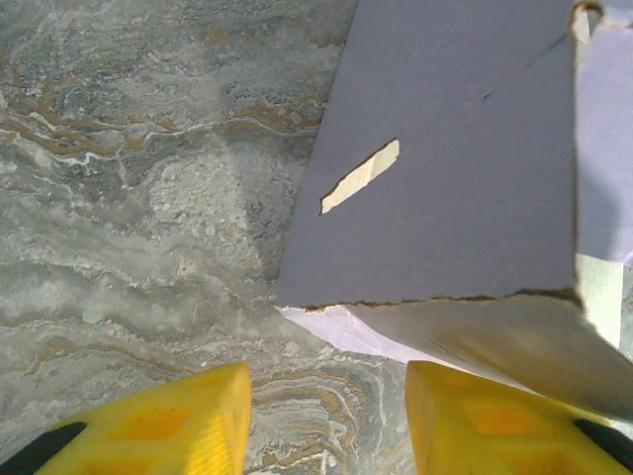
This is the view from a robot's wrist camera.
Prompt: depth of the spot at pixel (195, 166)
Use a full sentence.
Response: From where the picture was taken, the spot at pixel (195, 166) is about 158 millimeters away.

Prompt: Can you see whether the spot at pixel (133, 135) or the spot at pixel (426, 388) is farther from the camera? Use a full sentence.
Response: Of the spot at pixel (133, 135) and the spot at pixel (426, 388), the one sitting further away is the spot at pixel (133, 135).

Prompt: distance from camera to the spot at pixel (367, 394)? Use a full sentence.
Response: From the viewpoint of this photo, the spot at pixel (367, 394) is 166 millimeters away.

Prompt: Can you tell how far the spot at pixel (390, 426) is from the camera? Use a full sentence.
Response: From the viewpoint of this photo, the spot at pixel (390, 426) is 167 millimeters away.

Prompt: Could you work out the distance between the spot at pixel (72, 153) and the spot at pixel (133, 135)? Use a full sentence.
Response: The spot at pixel (72, 153) and the spot at pixel (133, 135) are 22 millimeters apart.

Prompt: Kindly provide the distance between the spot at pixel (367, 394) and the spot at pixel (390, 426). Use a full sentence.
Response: In the real scene, the spot at pixel (367, 394) and the spot at pixel (390, 426) are separated by 18 millimeters, point to point.

